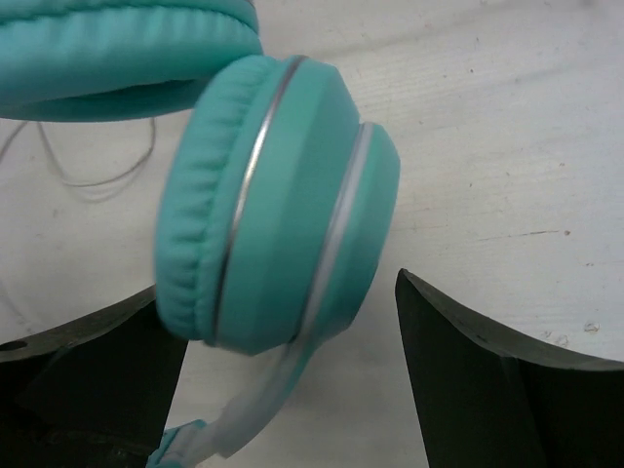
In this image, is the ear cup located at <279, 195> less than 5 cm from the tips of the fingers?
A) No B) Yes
A
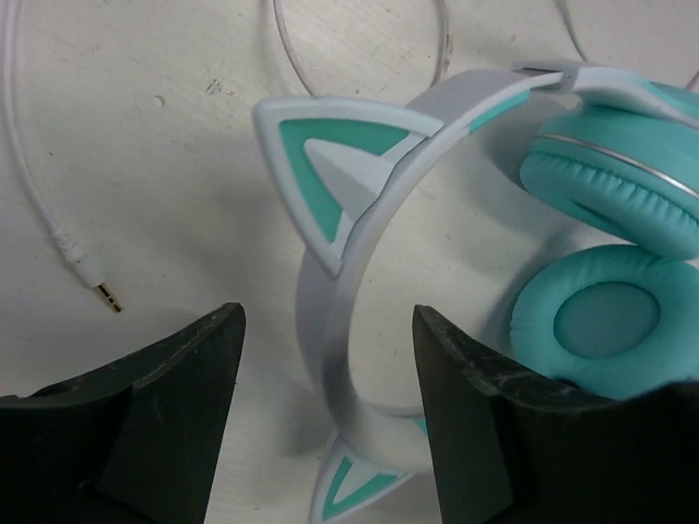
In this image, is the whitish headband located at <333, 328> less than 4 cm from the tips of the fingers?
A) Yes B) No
A
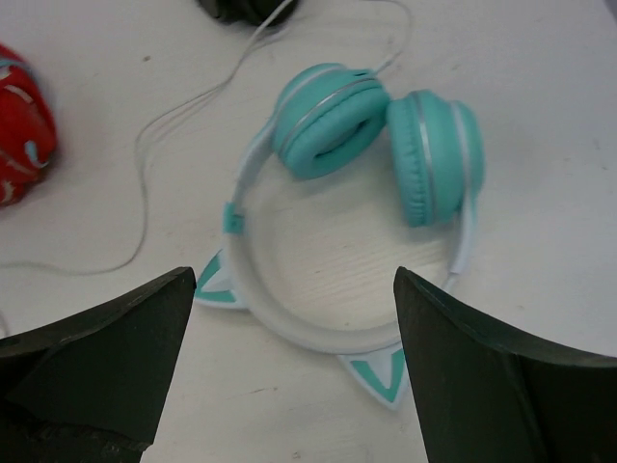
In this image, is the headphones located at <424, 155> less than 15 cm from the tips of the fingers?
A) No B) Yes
B
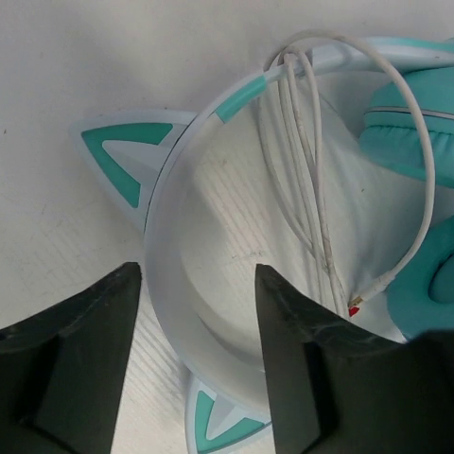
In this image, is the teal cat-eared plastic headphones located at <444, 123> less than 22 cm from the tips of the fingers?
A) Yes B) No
A
